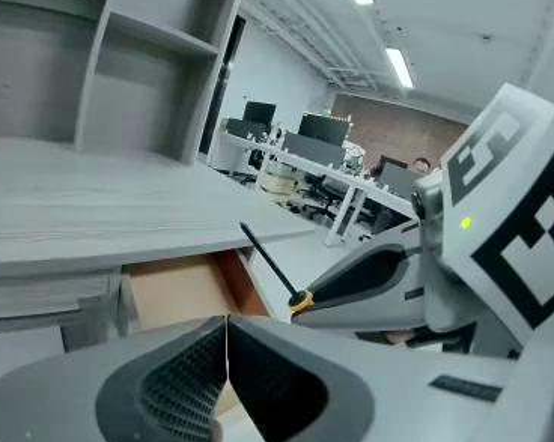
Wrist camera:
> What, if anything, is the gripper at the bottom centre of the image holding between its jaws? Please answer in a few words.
Nothing visible.
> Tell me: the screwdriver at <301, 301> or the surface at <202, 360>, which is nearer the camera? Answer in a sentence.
The nearer to the camera, of the screwdriver at <301, 301> and the surface at <202, 360>, is the surface at <202, 360>.
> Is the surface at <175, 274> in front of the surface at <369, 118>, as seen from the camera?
Yes.
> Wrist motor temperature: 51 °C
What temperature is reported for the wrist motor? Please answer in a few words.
51 °C
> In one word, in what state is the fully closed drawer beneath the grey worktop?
Open
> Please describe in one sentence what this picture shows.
A gripper's dark jaws are in the foreground before a grey wood-grain desk with an open drawer, while a second gripper with black-and-white markers holds a tool with a thin dark shaft, and office desks with monitors stand in the background.
